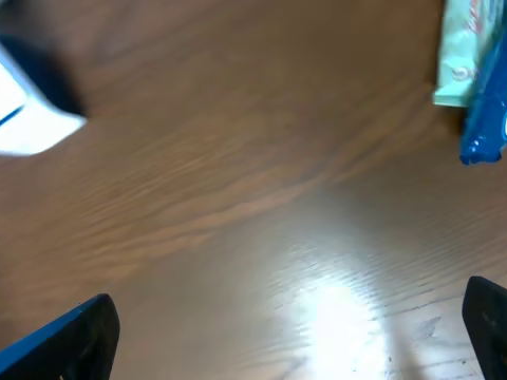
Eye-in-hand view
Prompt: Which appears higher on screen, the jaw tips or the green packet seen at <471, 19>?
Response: the green packet seen at <471, 19>

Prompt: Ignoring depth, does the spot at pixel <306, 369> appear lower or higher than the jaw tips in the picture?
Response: lower

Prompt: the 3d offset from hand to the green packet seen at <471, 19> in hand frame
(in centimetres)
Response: 16.2cm right; 8.2cm up; 25.4cm forward

